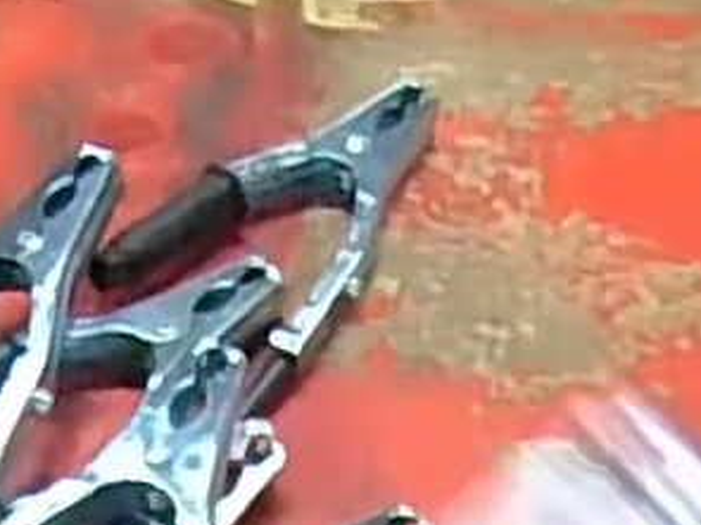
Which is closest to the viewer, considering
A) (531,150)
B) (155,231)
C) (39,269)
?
(39,269)

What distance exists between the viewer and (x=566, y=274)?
55.7 centimetres

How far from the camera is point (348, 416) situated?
1.672ft

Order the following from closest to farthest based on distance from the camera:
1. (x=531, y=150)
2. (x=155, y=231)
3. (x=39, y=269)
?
(x=39, y=269) → (x=155, y=231) → (x=531, y=150)

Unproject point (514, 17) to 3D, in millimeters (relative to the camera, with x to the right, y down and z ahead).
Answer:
(68, -101, 657)

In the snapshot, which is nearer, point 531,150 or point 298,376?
point 298,376

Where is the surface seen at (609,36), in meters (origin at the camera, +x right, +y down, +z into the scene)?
(0.106, -0.092, 0.648)

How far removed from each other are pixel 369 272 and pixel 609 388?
0.095 metres

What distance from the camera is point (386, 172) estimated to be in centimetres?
57.1

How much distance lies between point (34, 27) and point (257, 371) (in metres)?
0.224

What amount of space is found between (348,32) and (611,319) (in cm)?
18.4

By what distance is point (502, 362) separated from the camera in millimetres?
529

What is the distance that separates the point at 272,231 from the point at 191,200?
0.036 metres

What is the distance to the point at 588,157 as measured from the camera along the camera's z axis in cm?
60.2

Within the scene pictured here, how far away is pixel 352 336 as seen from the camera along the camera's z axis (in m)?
0.534

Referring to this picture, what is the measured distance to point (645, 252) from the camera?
22.23 inches

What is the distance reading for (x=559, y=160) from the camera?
1.966 feet

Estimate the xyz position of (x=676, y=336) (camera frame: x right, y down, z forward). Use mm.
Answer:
(112, 26, 538)

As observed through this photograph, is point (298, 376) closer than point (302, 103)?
Yes

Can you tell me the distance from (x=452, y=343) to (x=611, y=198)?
0.096 metres

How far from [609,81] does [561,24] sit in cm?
3.9

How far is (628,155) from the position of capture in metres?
0.601
